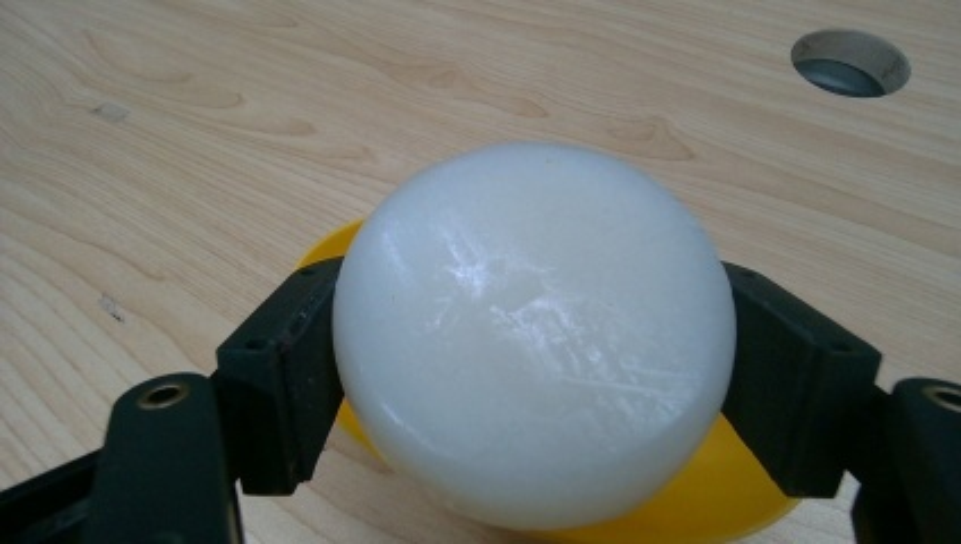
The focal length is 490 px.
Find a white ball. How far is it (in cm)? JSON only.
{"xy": [536, 307], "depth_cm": 7.4}
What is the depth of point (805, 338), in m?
0.071
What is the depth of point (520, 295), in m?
0.075
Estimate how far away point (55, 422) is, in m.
0.173
